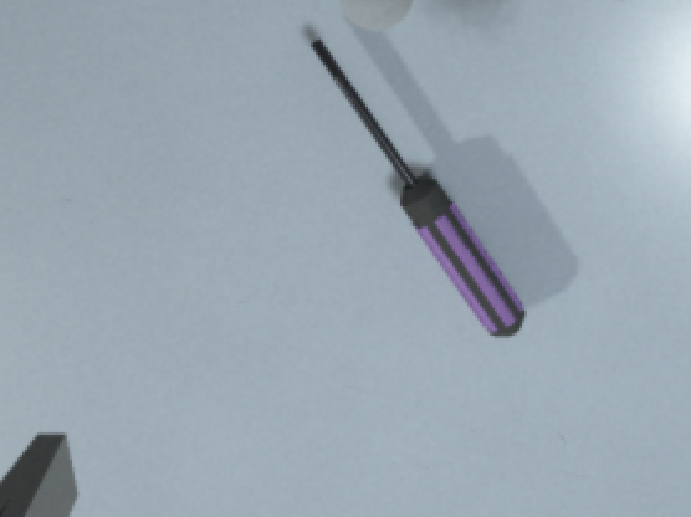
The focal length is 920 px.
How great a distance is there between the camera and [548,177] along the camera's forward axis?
0.794 ft

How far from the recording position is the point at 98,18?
234 mm

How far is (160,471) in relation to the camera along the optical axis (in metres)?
0.303

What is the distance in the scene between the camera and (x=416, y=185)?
23.7 centimetres

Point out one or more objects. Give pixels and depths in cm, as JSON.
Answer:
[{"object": "screwdriver", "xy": [441, 227], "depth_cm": 23.8}]

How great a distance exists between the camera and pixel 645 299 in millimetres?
256
